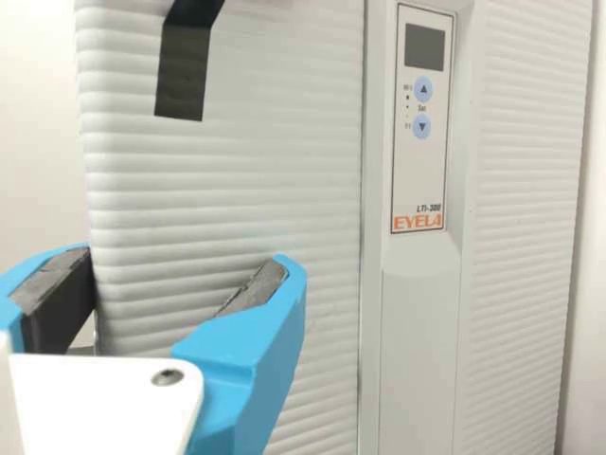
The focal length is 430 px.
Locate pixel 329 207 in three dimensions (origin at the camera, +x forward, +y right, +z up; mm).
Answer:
(132, 8, 6)

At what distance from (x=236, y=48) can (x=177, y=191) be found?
4.0cm

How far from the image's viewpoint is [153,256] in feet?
0.353

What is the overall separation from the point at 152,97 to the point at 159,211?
28mm

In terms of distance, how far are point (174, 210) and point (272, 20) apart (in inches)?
2.23

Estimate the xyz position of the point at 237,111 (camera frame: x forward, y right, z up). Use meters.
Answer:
(0.113, -0.017, 0.030)

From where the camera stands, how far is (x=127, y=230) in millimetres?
104

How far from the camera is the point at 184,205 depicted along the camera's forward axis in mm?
109

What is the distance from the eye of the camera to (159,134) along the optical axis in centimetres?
10.4

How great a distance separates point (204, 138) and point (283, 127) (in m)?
0.023

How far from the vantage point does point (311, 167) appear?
0.126m

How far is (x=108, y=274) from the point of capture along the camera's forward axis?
0.339 ft

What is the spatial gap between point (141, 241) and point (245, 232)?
27 millimetres

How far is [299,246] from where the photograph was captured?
0.420 feet

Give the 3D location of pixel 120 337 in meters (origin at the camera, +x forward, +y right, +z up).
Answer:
(0.106, -0.045, -0.027)

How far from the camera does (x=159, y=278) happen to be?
0.357 feet

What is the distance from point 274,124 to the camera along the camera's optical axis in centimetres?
11.8

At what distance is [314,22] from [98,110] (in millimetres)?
63
